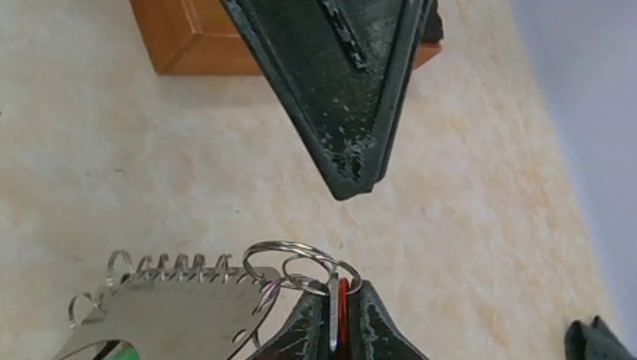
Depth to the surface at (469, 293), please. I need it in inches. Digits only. 19.9
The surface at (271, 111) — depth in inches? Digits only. 17.2
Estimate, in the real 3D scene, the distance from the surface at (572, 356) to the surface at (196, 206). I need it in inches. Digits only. 16.0
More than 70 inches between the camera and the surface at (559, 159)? no
